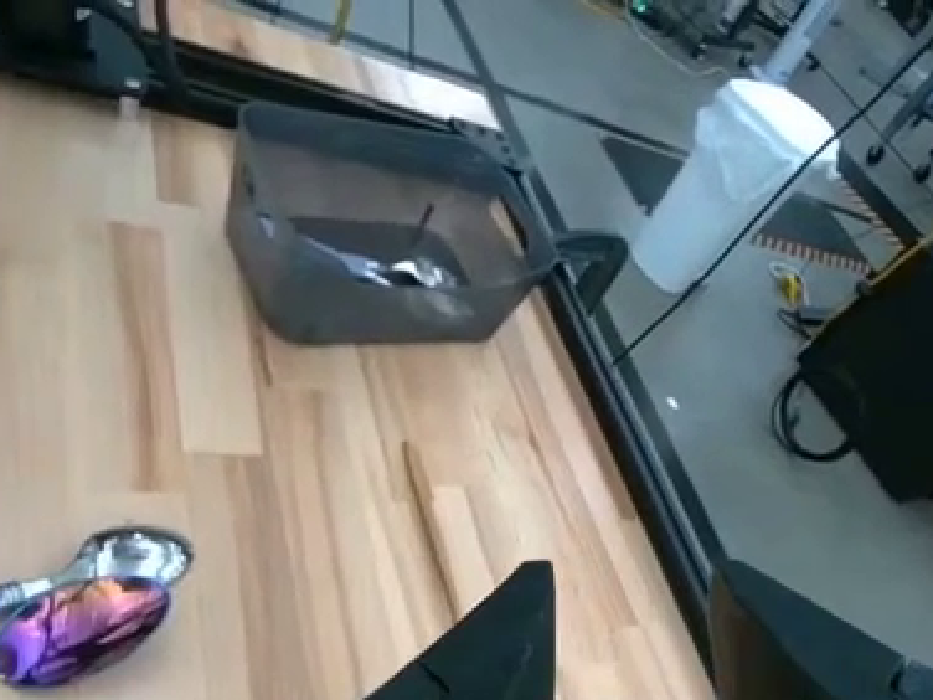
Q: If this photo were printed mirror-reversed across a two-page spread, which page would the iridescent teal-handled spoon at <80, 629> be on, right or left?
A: right
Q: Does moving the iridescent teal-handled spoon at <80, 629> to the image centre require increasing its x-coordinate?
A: yes
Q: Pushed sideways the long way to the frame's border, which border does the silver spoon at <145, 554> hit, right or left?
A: right
